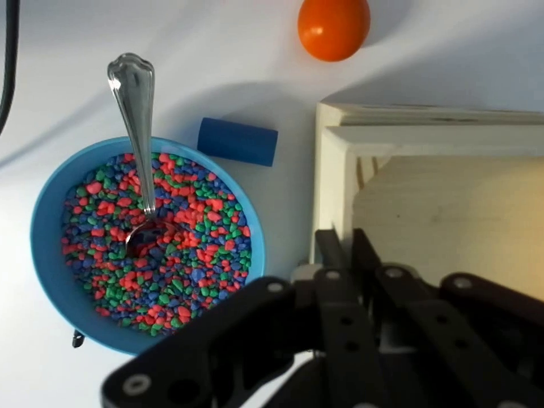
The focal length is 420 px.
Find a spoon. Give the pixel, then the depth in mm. (131, 93), 228 millimeters
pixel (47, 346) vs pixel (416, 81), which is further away Pixel (47, 346).
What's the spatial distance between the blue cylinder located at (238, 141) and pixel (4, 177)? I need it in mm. Around 210 millimeters.
